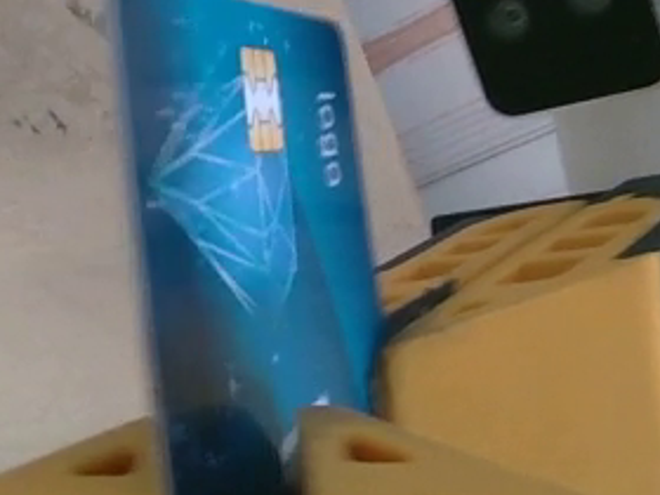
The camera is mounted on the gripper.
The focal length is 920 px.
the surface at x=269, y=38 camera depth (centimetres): 9.9
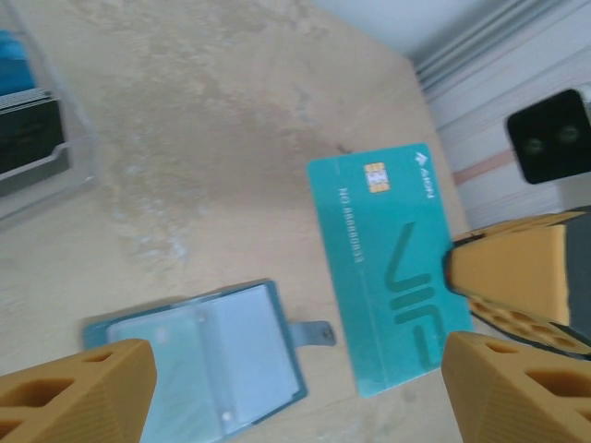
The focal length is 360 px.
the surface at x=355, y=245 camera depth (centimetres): 13.2
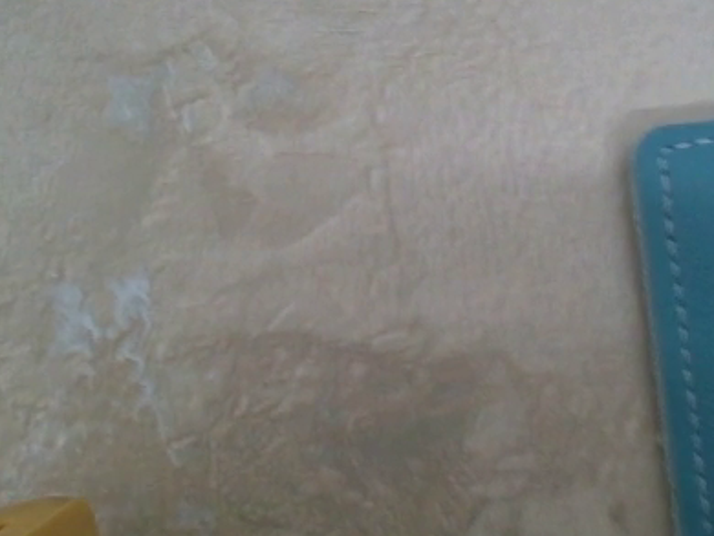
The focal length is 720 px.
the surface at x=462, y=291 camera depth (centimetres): 10.0
